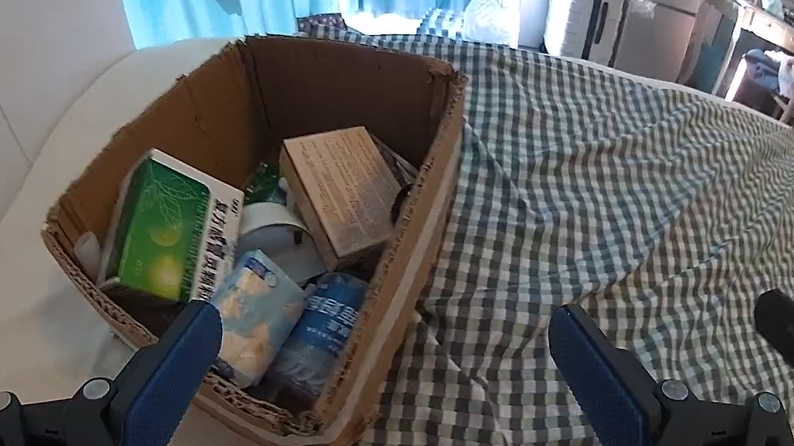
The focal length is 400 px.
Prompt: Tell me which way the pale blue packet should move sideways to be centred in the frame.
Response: right

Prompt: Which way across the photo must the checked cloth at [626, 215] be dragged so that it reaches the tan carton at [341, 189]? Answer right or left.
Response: left

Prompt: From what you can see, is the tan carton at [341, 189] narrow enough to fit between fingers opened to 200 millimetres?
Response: yep

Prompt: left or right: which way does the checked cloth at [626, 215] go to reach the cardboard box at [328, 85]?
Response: left

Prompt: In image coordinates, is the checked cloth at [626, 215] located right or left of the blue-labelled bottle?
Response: right

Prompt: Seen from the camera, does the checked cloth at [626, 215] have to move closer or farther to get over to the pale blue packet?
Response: closer

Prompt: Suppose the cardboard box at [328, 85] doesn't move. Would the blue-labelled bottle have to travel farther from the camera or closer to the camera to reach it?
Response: farther

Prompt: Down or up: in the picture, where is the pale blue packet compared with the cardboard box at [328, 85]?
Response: down

